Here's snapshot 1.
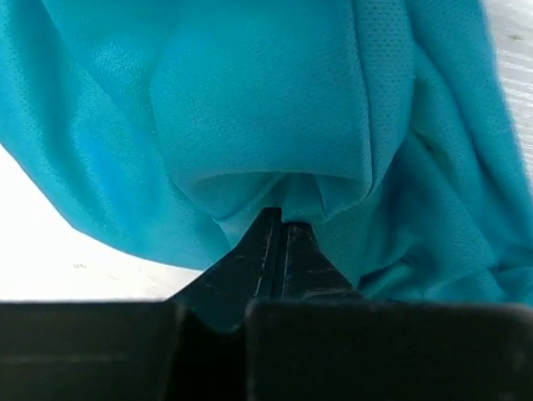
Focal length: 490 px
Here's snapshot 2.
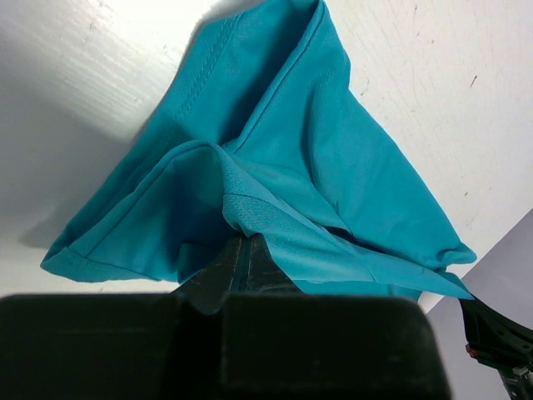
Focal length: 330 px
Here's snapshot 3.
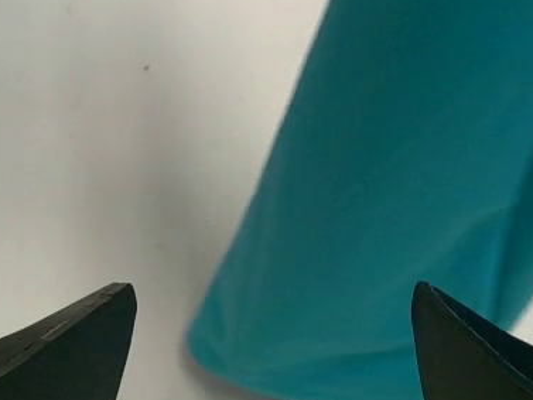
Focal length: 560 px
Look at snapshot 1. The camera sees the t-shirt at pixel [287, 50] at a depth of 11.4 centimetres.
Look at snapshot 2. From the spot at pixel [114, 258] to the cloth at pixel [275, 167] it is 11.2 centimetres.
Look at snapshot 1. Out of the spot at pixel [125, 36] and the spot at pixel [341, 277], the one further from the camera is the spot at pixel [125, 36].
